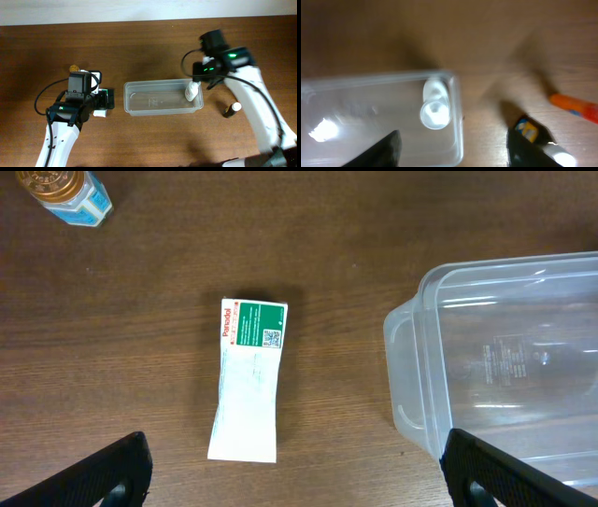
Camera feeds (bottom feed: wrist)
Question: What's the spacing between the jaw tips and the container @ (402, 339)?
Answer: 20.0 centimetres

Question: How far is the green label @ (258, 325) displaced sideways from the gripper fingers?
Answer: 3.2 centimetres left

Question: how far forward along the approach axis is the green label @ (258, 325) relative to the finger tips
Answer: 14.2 centimetres

